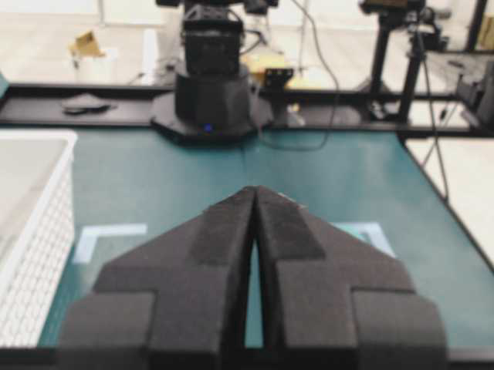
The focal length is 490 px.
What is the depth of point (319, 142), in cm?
79.0
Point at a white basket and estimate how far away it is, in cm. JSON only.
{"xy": [33, 262], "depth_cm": 40.4}
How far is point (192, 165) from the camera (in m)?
0.708
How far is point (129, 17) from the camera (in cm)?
388.1
